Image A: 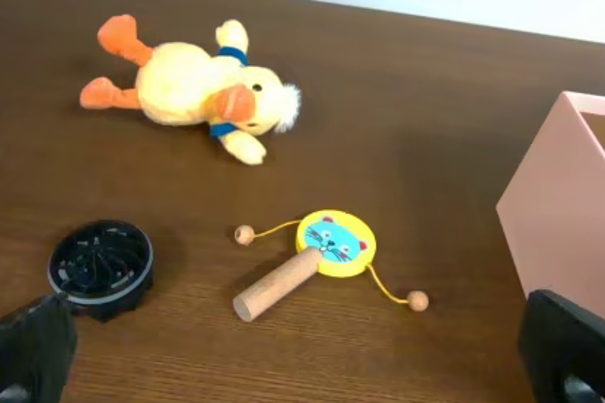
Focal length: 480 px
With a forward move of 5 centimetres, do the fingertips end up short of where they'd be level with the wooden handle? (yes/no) Yes
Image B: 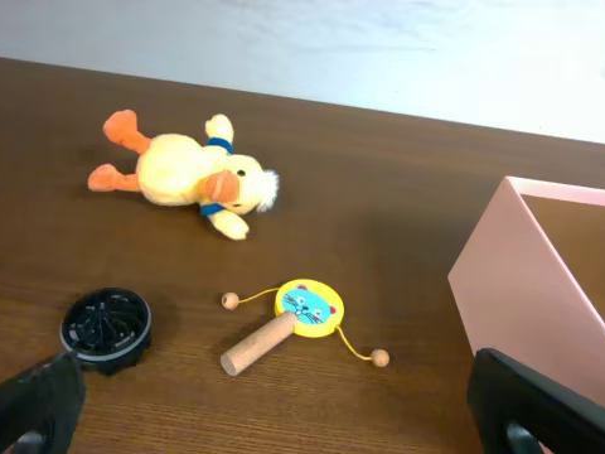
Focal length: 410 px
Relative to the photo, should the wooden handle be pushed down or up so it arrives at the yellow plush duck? Up
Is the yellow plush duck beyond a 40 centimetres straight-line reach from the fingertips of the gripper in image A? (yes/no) No
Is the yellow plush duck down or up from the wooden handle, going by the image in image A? Up
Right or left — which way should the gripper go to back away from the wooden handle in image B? Right
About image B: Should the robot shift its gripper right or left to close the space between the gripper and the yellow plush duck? Left
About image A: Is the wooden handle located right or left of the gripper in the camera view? Left
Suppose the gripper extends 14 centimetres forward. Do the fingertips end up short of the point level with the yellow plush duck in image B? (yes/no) Yes
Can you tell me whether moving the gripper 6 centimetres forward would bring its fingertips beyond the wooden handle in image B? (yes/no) No
